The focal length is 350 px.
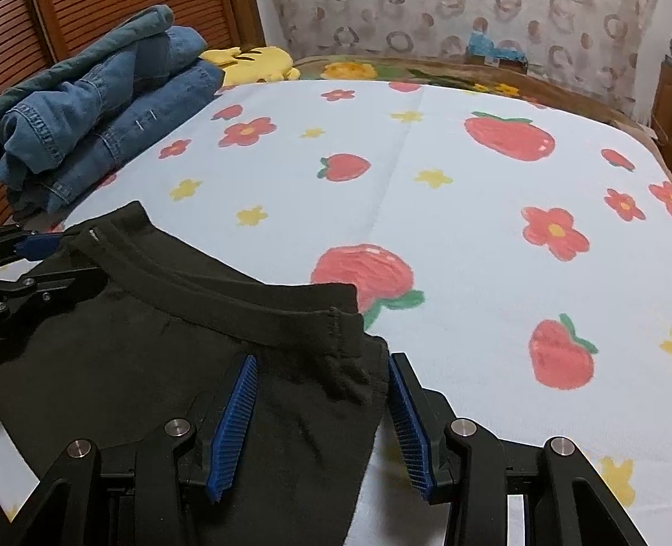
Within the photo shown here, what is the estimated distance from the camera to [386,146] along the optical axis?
0.830 feet

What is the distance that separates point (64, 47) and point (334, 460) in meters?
0.999

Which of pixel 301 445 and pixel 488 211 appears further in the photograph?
pixel 488 211

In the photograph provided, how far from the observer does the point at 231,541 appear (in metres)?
0.081

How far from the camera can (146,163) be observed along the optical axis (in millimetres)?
309

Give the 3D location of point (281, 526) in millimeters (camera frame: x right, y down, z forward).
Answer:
(-16, 80, 90)

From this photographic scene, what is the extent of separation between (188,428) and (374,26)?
2193mm

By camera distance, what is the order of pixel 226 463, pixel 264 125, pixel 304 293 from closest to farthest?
1. pixel 226 463
2. pixel 304 293
3. pixel 264 125

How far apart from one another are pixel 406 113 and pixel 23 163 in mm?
352

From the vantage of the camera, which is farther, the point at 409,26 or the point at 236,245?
the point at 409,26

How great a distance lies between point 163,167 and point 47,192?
120 millimetres

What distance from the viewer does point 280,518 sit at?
9.2cm

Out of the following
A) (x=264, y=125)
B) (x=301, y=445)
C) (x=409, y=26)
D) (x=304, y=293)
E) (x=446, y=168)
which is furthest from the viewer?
(x=409, y=26)

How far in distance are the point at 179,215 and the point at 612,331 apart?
0.897 ft

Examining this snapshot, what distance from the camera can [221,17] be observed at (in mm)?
990

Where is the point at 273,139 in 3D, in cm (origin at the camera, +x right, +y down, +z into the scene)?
(-5.4, -11.8, 29.4)

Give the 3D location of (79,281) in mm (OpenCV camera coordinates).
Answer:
(-144, 4, 161)

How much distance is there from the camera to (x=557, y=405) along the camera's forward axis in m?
0.113

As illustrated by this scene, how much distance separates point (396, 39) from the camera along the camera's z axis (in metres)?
1.694

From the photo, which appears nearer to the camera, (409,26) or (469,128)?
(469,128)

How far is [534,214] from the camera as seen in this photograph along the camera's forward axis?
0.605 feet

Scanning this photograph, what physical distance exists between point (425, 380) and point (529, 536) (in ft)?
0.259

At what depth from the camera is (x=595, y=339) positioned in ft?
0.419
